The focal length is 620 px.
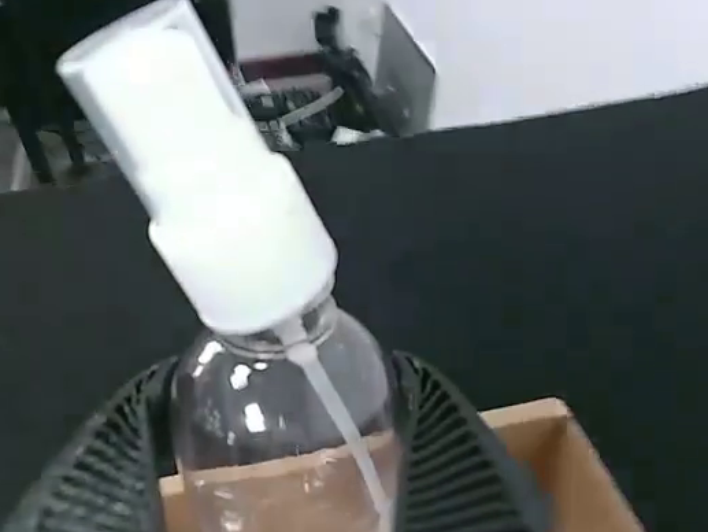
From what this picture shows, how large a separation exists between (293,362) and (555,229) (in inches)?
10.08

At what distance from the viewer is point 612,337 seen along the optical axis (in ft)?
0.956

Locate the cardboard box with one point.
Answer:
[544, 447]

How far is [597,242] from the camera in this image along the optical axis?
1.068 ft

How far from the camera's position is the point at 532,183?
14.00 inches

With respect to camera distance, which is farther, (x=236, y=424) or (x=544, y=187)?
(x=544, y=187)

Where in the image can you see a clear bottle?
(278,502)

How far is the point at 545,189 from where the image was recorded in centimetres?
35.2

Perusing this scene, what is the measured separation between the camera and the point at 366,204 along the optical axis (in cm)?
34.9

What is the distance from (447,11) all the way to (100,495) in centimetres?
103.1

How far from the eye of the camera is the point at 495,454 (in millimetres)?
100

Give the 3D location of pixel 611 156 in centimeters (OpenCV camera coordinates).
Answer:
(14.7, -6.2, 36.9)

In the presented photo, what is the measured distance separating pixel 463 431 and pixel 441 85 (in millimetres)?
1039

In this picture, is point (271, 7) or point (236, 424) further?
point (271, 7)

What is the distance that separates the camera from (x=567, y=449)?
19.9 centimetres

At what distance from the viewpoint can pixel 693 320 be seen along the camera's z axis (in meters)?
0.296

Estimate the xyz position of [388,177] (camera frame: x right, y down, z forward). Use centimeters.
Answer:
(2.0, -5.2, 36.4)

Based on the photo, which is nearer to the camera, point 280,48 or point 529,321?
point 529,321

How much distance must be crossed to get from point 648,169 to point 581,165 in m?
0.036
